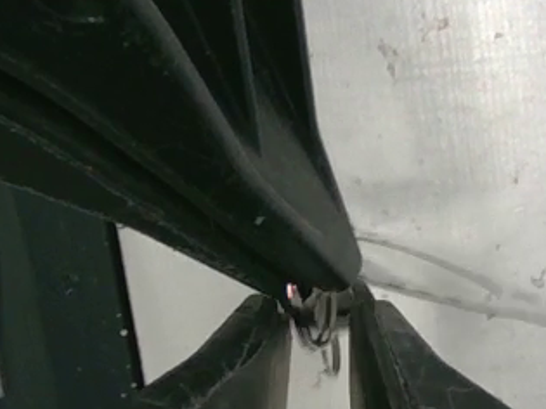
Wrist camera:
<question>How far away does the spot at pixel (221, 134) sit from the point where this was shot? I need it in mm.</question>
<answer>~102 millimetres</answer>
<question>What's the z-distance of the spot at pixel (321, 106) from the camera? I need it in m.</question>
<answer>~0.320 metres</answer>
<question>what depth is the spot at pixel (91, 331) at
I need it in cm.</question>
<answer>~34.4 centimetres</answer>
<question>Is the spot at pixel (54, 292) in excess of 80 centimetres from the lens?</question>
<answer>no</answer>
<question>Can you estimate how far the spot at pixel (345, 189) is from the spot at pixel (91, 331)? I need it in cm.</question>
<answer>~13.1 centimetres</answer>
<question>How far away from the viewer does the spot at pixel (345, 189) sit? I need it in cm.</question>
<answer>~32.2 centimetres</answer>
